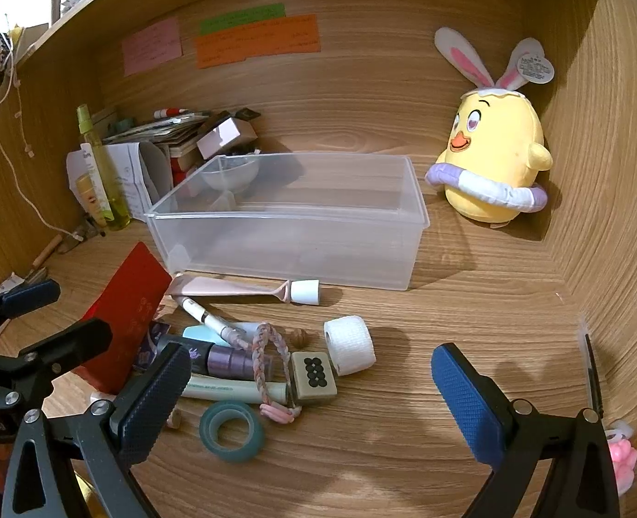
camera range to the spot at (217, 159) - 36.0 centimetres
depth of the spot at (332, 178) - 35.6 centimetres
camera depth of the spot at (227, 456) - 13.5 centimetres
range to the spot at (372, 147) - 42.7 centimetres
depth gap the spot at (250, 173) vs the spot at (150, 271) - 13.8 centimetres
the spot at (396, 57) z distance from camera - 33.0 centimetres
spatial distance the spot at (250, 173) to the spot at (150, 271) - 19.9 centimetres
